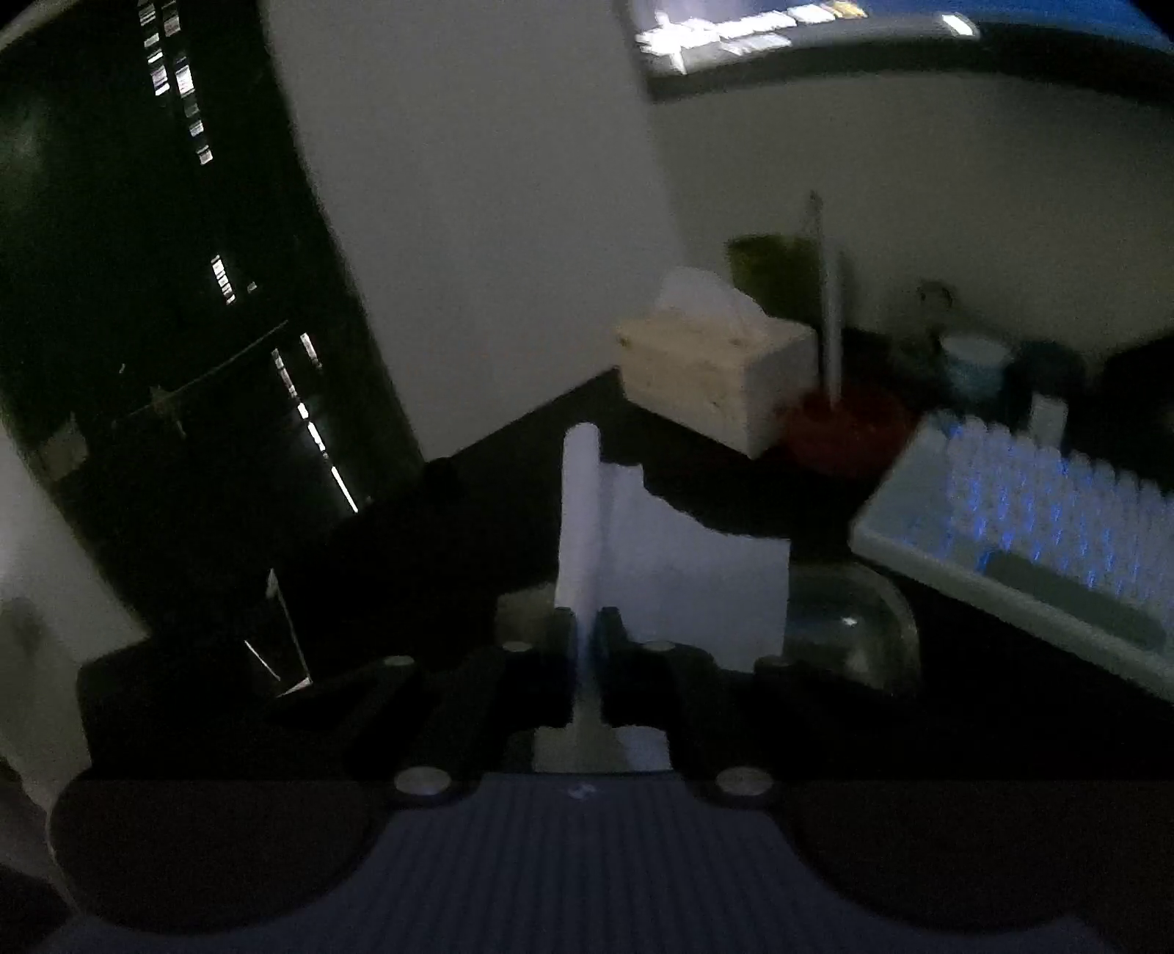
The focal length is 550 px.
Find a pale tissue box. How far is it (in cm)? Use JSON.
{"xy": [727, 385], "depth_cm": 35.6}
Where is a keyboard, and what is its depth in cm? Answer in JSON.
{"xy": [1054, 538], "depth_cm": 21.4}
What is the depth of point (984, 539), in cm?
23.4
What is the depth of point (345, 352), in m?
1.076
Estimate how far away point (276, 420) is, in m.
1.033
